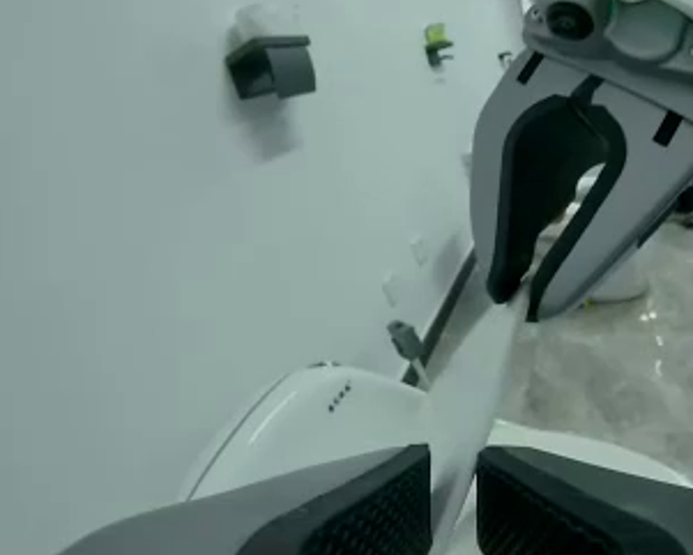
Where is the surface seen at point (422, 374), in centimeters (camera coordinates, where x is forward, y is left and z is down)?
(93.5, -20.4, 27.2)

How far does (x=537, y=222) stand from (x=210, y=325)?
0.645 m

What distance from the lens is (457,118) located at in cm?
172.2

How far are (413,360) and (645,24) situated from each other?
86.6cm

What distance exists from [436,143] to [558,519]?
163.1 centimetres

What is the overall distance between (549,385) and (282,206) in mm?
920

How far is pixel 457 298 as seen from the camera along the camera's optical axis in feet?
5.074

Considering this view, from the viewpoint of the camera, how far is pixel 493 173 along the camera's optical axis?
5.69 inches

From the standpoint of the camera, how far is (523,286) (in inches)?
5.56

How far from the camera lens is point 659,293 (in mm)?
970

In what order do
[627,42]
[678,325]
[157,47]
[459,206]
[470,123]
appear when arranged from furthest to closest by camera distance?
[470,123], [459,206], [678,325], [157,47], [627,42]

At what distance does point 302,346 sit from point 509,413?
0.632 metres

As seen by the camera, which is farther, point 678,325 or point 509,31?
point 509,31

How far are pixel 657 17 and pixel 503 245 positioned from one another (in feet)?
0.363

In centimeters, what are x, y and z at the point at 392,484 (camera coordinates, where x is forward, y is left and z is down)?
(8.5, -1.0, 5.6)

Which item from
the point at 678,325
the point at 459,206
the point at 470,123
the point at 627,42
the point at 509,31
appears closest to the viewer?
the point at 627,42

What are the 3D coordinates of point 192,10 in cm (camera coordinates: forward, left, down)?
(63.0, 35.2, -54.2)

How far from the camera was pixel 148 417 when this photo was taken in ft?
1.852

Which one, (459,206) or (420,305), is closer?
(420,305)

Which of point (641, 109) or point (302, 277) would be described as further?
point (302, 277)

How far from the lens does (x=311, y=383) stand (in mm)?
452

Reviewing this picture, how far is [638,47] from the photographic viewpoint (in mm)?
79

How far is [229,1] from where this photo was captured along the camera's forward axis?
27.31 inches
